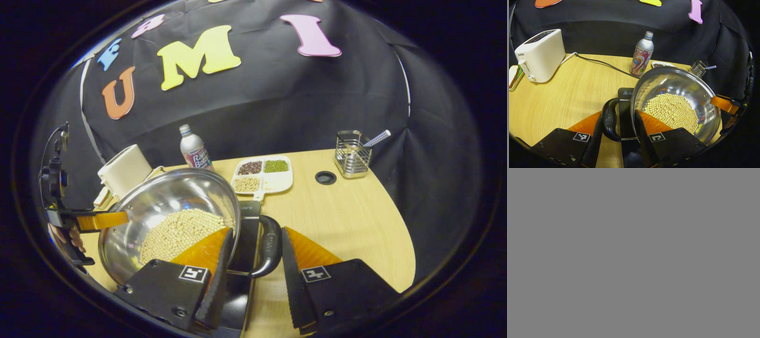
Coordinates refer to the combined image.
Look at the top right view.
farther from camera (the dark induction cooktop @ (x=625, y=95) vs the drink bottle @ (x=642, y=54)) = The drink bottle
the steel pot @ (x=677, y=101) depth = 215 mm
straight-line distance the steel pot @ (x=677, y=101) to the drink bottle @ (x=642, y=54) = 188 mm
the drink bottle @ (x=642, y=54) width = 56 mm
